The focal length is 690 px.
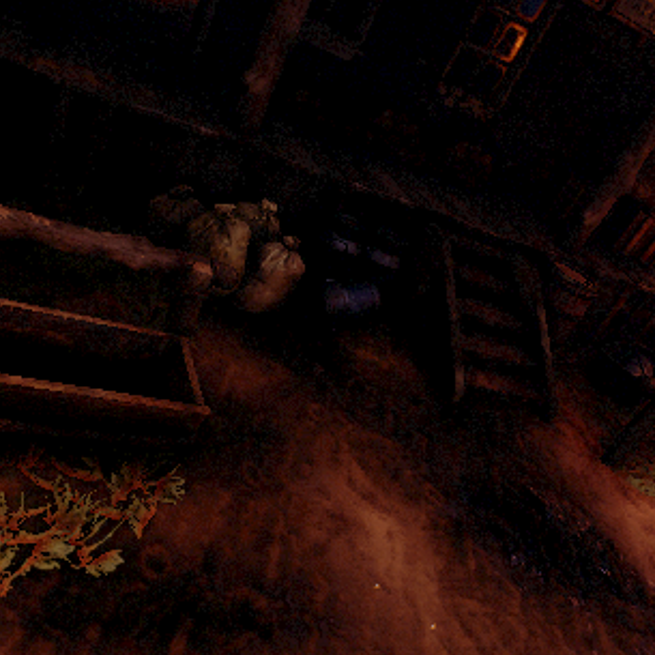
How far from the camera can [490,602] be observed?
4.03 m

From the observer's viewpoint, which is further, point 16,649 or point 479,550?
point 479,550

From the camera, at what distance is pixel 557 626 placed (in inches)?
163

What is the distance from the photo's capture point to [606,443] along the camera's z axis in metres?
6.73

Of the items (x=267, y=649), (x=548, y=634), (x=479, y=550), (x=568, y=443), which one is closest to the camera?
(x=267, y=649)

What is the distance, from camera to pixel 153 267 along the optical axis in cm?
384

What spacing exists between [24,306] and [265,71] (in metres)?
3.13

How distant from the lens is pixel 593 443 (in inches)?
262

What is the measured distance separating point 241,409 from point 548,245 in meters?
4.66

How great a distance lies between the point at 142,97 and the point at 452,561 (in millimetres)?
4219

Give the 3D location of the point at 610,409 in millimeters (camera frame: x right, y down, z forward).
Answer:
(3030, 927, 7604)

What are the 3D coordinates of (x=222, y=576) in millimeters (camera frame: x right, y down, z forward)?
(-531, 1252, 3281)

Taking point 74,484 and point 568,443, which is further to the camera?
point 568,443

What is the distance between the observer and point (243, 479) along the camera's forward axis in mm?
3952

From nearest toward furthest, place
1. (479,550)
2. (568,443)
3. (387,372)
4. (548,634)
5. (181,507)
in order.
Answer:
1. (181,507)
2. (548,634)
3. (479,550)
4. (387,372)
5. (568,443)

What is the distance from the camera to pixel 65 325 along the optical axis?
363cm

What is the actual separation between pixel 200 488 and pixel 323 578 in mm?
833

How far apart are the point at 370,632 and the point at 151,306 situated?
2.78 metres

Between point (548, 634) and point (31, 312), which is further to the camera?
point (548, 634)

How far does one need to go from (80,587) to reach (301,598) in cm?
113

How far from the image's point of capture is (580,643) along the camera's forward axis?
13.5ft

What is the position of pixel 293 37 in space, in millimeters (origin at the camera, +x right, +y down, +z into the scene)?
(-294, -2208, 5630)

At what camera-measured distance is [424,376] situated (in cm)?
621
